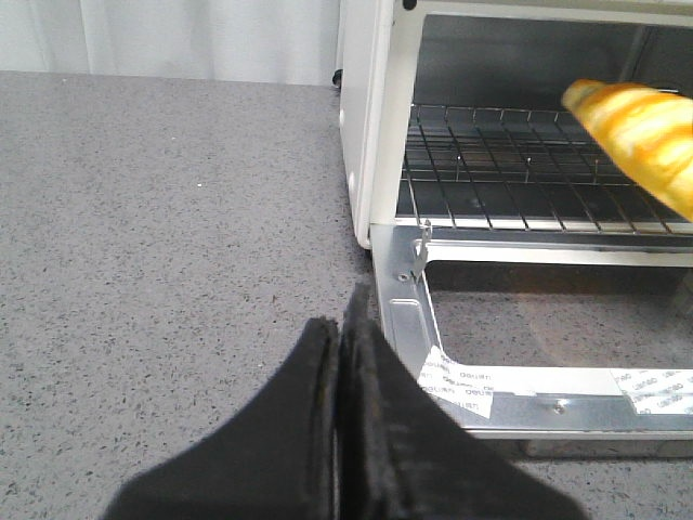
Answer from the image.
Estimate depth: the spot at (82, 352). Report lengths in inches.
12.5 inches.

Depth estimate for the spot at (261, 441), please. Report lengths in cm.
Around 6.9 centimeters.

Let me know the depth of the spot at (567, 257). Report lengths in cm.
Somewhere near 36.6 centimeters.

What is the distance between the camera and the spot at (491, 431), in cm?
Its depth is about 25.3 centimeters.

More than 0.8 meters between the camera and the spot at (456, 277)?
no

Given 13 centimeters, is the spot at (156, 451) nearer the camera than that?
no

